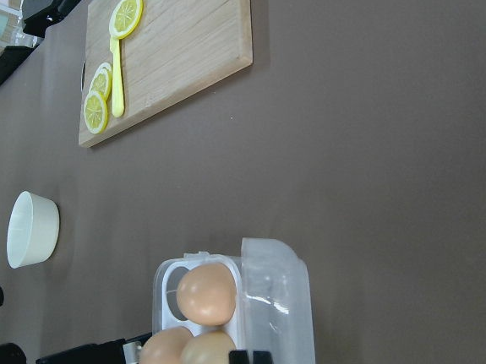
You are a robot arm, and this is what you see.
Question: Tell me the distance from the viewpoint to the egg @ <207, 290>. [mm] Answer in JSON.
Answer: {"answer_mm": 231}

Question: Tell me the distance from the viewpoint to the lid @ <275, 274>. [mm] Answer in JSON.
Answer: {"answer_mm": 194}

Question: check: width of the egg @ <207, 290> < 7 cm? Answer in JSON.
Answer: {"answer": true}

